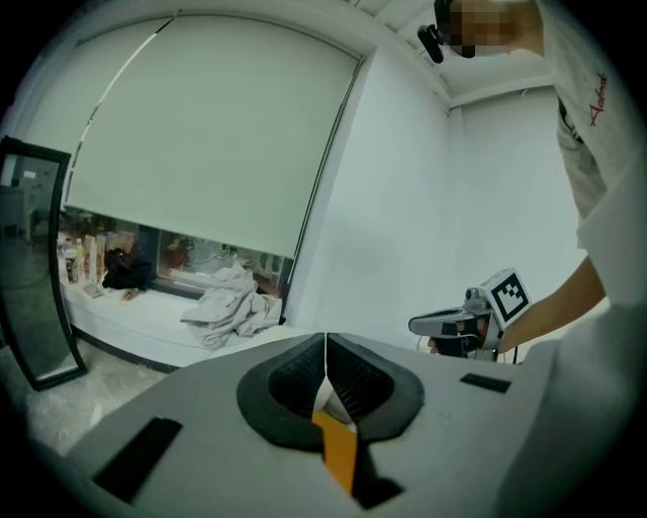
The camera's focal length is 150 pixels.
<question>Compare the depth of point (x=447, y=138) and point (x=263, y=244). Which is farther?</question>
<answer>point (x=447, y=138)</answer>
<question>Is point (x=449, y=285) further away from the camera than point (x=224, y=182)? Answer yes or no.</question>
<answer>yes</answer>
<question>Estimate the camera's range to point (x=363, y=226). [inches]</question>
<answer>approximately 30.3 inches</answer>
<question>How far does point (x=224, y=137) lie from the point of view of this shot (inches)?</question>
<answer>approximately 22.5 inches</answer>
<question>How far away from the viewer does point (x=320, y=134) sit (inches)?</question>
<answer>approximately 29.9 inches</answer>
